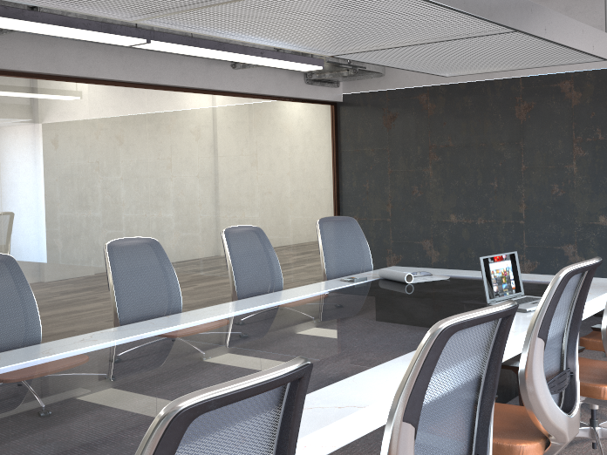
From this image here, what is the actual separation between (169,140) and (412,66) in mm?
3101

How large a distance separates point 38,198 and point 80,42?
1.44m

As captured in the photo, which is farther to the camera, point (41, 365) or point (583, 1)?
point (583, 1)

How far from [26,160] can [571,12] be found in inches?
225

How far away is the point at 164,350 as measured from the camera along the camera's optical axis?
140 inches

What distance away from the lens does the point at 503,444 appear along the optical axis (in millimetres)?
2981

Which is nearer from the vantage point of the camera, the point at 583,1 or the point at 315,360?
the point at 315,360

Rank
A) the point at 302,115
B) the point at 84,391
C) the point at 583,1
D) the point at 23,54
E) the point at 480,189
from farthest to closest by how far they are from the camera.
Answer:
the point at 302,115, the point at 480,189, the point at 583,1, the point at 23,54, the point at 84,391

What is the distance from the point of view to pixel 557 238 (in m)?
8.42

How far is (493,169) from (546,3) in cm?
195

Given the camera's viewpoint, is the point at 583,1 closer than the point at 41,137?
No

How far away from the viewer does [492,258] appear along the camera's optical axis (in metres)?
4.32

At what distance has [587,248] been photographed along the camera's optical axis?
324 inches

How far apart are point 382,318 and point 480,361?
71.3 inches

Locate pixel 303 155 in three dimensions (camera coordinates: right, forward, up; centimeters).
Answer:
(1, 970, 90)

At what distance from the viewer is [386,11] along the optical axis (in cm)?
377

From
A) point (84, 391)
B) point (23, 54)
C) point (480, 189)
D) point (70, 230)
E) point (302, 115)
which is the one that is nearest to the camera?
point (84, 391)

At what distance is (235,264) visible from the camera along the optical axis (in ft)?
17.2

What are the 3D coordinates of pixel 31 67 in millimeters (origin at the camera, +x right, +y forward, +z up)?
(-2286, 6636, 1354)

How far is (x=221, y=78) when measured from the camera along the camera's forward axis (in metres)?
8.38

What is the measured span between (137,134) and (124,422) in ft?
17.9

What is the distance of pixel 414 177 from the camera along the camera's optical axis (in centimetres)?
951

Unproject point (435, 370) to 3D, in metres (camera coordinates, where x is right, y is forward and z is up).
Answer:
(0.36, 2.09, -0.39)
